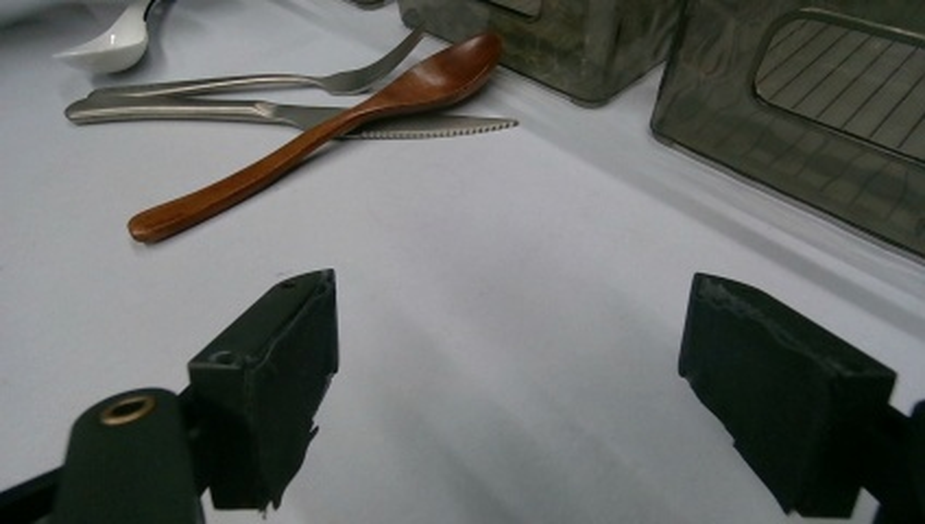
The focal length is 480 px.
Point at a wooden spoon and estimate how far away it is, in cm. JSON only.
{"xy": [448, 77], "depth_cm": 22.0}
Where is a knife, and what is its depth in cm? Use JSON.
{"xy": [97, 110], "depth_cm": 24.3}
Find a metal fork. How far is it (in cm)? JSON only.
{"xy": [347, 81], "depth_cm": 24.7}
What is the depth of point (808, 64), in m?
0.232
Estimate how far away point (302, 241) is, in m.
0.179
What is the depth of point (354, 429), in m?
0.131
